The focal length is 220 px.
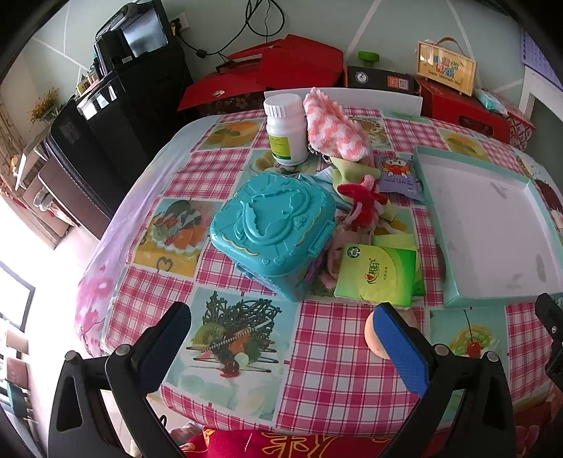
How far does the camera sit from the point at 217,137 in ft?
1.259

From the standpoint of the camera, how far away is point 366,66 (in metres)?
0.489

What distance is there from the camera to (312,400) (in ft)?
0.447

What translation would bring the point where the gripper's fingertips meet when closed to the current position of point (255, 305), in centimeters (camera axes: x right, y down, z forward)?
(-2.3, 2.5, 6.7)

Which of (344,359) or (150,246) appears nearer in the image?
(344,359)

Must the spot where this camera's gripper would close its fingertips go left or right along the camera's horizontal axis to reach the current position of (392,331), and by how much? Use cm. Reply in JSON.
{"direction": "right", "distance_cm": 5.1}

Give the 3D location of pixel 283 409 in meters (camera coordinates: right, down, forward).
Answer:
(0.002, 0.133, 0.135)

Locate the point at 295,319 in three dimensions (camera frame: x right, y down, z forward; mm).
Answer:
(13, 69, 184)

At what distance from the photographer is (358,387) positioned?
0.136 meters

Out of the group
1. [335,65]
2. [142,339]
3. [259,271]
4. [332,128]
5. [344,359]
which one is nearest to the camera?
[142,339]

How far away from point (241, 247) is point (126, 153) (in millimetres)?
767

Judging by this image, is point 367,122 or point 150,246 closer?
point 150,246

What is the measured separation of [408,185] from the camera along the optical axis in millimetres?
226

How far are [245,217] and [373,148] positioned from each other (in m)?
0.261

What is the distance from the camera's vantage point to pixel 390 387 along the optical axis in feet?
0.421

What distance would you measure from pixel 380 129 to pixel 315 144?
0.664 feet

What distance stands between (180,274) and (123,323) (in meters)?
0.105

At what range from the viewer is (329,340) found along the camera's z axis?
0.545 ft

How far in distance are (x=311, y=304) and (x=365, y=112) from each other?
389 millimetres

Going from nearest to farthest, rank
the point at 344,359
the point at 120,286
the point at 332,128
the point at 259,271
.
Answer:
the point at 259,271 < the point at 344,359 < the point at 332,128 < the point at 120,286

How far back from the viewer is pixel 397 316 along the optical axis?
86mm

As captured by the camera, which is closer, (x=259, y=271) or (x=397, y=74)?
(x=259, y=271)

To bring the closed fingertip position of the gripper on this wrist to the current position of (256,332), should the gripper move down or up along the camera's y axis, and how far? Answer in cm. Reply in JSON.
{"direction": "down", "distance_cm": 4.6}

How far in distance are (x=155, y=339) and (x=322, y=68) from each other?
54.8 centimetres

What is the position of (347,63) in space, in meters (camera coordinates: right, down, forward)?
(0.231, -0.612, 0.525)

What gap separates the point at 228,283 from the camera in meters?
0.217

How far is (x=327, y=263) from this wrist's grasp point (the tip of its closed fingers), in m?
0.066
